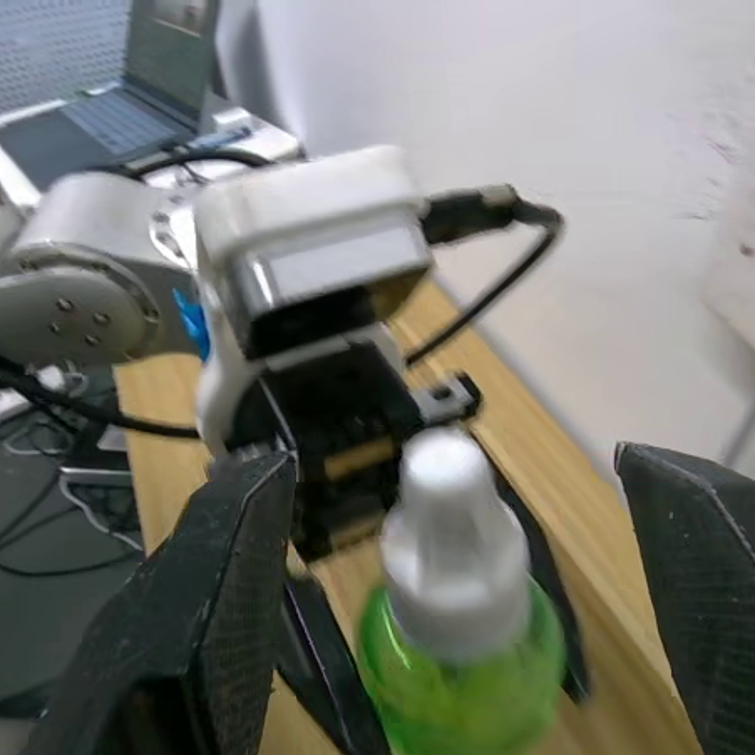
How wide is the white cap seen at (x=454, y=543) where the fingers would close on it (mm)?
The white cap seen at (x=454, y=543): about 25 millimeters.
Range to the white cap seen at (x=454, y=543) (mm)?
It's about 108 millimeters away.
